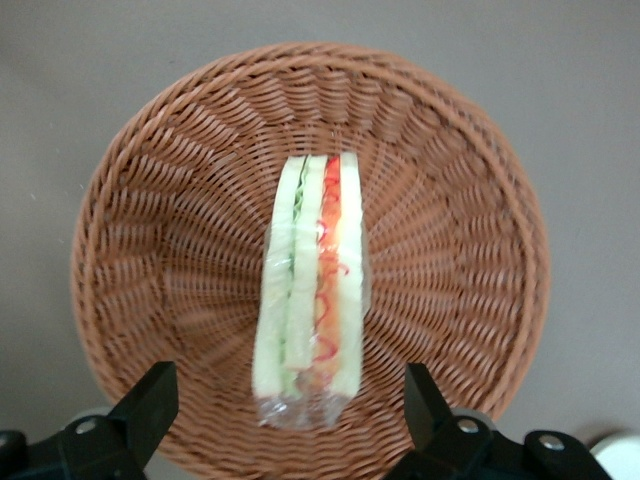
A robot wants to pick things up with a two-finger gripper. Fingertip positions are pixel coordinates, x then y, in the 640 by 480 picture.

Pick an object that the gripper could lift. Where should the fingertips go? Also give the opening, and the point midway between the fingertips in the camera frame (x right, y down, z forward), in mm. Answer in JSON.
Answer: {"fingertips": [[229, 338], [390, 317]], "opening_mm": 80, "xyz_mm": [-7, 41, 191]}

